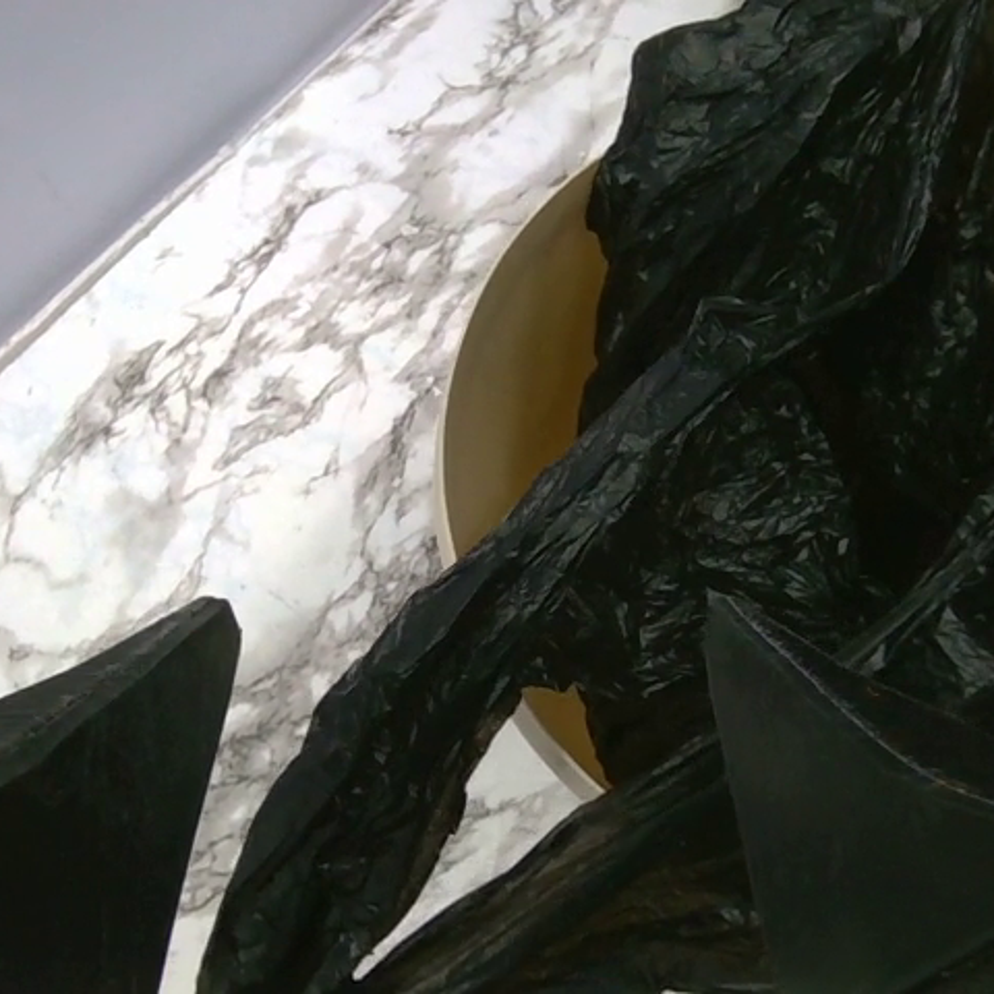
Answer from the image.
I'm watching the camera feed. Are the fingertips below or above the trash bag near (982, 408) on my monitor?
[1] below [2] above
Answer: 1
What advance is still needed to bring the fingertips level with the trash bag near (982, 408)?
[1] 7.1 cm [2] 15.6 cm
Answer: 1
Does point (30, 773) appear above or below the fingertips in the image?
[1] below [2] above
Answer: 1
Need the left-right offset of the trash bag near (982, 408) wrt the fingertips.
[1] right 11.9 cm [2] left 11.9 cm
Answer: 1
